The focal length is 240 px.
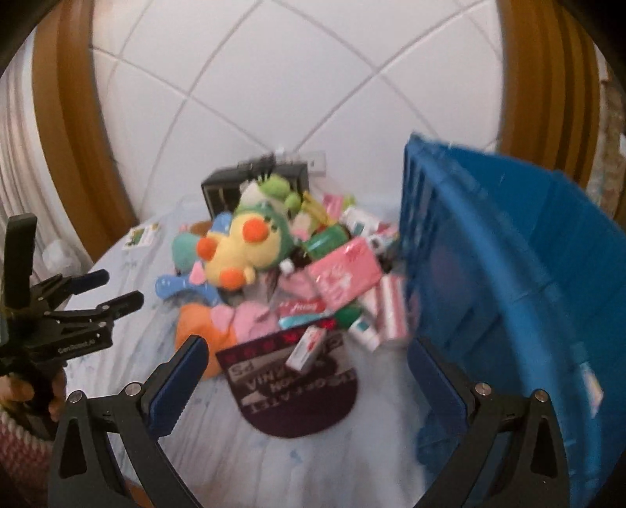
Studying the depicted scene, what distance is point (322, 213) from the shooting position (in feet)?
1.665

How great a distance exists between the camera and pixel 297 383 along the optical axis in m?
0.331

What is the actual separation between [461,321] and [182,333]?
0.370 metres

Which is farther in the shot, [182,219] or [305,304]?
[182,219]

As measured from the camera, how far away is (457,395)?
6.2 cm

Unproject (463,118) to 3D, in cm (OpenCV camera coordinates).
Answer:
(47.5, -45.2, 52.8)

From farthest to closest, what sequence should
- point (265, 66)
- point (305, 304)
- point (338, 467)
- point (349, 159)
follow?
point (349, 159) → point (265, 66) → point (305, 304) → point (338, 467)

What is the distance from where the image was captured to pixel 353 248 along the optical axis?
1.284 ft

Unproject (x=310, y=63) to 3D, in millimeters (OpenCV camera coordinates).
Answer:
(5, -558, 493)

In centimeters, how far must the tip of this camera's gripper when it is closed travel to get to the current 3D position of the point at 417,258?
23.7

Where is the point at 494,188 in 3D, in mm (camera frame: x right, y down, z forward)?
(370, -154, 358)

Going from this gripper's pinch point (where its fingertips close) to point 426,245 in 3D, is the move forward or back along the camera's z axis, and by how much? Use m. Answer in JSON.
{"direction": "forward", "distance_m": 0.134}

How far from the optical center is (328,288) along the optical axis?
1.240 ft

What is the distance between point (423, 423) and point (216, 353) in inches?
12.81

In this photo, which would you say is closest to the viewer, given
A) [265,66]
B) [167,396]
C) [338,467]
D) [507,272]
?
[167,396]

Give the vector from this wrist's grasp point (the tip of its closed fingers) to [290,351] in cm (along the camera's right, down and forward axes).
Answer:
(-2.9, 9.2, 21.8)

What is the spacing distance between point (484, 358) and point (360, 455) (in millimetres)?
247

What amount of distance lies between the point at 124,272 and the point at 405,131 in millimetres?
955

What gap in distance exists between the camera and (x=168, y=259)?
0.611m

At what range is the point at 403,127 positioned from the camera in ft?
1.936

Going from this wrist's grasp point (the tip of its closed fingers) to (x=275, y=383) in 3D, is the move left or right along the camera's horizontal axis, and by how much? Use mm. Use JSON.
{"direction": "left", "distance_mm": 51}

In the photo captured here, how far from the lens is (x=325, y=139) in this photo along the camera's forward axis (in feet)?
2.131

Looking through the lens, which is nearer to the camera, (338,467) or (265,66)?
(338,467)

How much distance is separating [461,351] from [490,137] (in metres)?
0.784

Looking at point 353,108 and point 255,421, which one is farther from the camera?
point 353,108

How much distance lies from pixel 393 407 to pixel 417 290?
17.9 centimetres

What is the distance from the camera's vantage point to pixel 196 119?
0.613 meters
